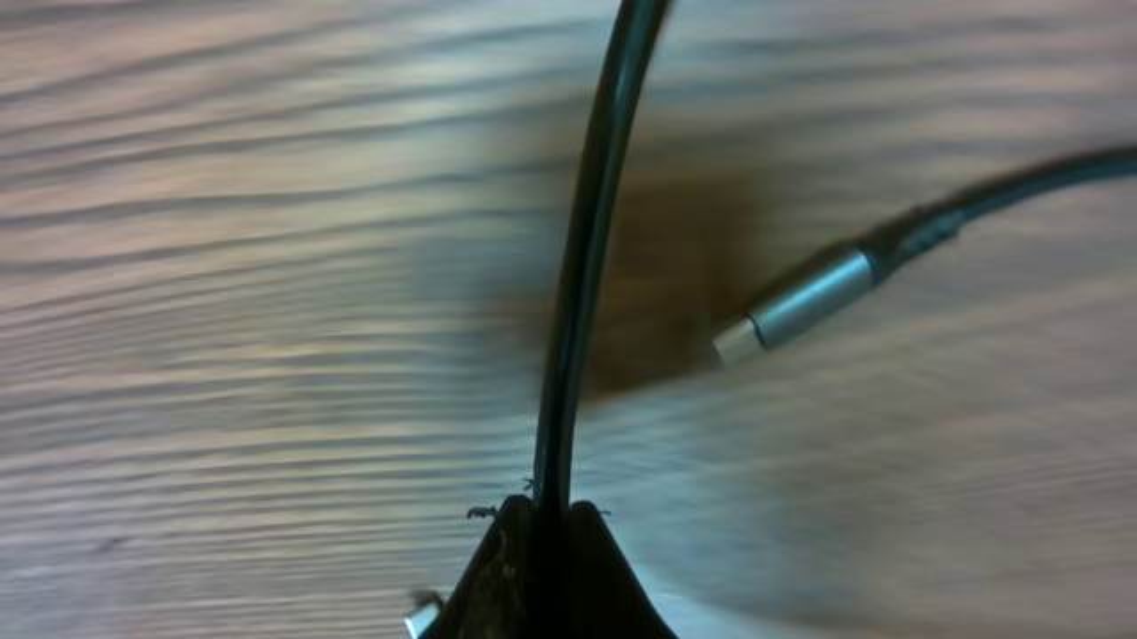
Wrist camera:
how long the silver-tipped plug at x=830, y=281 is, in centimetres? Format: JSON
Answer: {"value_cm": 3.0}
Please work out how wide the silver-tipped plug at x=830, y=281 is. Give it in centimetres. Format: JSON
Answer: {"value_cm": 1.0}
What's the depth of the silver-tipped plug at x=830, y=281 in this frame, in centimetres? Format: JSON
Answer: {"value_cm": 10.0}
